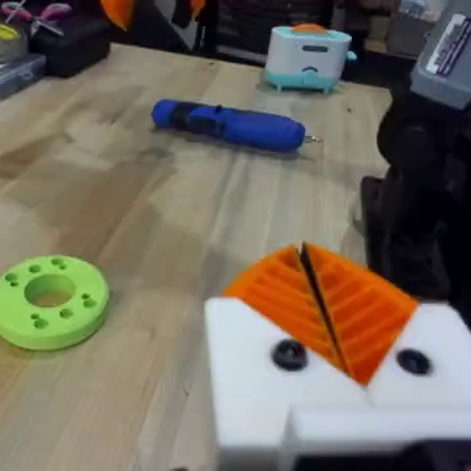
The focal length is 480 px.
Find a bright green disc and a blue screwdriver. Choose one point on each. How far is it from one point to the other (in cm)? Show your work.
Bright green disc: at (49, 295), depth ≈ 38.0 cm
Blue screwdriver: at (266, 131), depth ≈ 61.3 cm
Offset in the image plane ≈ 28.1 cm
Depth offset = 61.3 - 38.0 = 23.3 cm
Straight-line distance = sqrt(offset in the image plane^2 + depth offset^2) = sqrt(28.1^2 + 23.3^2) = 36.5 cm
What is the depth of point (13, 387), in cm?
31.7
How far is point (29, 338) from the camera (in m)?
0.33
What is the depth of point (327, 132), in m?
0.70
